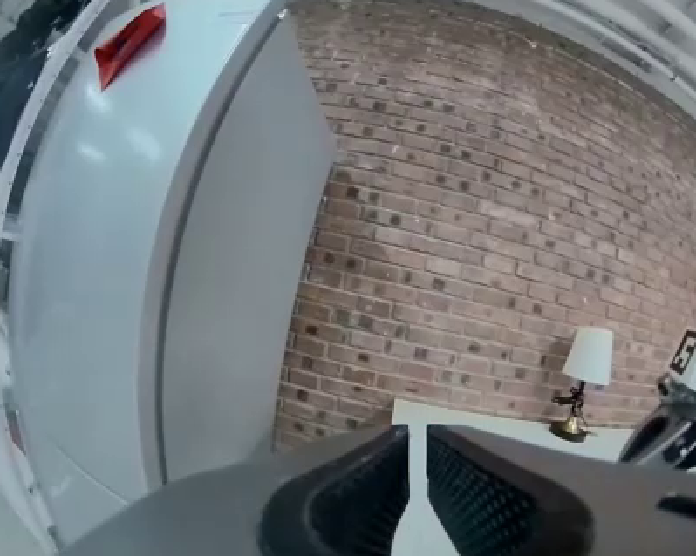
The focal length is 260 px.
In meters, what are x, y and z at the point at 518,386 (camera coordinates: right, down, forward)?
(0.568, 0.374, 0.723)

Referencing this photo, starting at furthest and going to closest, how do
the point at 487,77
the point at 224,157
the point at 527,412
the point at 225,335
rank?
the point at 487,77
the point at 527,412
the point at 225,335
the point at 224,157

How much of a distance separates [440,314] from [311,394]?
51.0 centimetres

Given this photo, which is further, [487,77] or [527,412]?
[487,77]

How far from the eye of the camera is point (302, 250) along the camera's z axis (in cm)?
77.6

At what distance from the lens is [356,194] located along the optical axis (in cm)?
86.7

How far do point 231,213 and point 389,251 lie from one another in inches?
20.39

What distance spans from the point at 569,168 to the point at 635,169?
0.386 metres

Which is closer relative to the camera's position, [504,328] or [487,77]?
[504,328]

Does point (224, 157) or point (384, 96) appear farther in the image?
point (384, 96)

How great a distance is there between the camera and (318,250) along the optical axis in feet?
2.881

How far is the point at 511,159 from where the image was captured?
771 millimetres

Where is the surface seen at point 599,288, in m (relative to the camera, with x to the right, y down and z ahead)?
(0.900, 0.028, 0.679)

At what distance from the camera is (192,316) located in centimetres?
39.3

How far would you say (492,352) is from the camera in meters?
0.751

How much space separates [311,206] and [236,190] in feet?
1.120

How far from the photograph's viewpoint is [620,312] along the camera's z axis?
0.651m

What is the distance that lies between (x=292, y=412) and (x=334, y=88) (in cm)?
119.6

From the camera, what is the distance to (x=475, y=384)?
755mm

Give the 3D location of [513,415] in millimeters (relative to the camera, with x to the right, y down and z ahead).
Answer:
(555, 486, 718)

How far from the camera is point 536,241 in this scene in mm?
741

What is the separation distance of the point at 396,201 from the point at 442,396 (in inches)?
26.36

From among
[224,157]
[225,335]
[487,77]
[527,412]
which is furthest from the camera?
[487,77]
